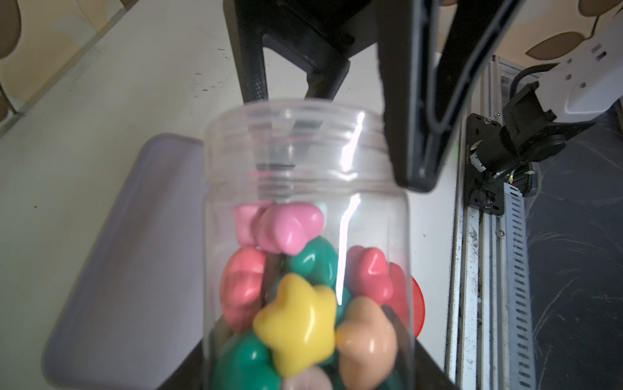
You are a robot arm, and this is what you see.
> Say which is more distant from the camera: point (545, 167) or point (510, 316).
point (545, 167)
> How much more distant than point (149, 291) is point (55, 90)?
approximately 0.077 meters
> depth check: point (508, 154) beyond point (262, 27)? Answer yes or no.
yes
> Based on this photo, what's the distance between point (149, 291) and point (554, 232)?
approximately 0.653 meters
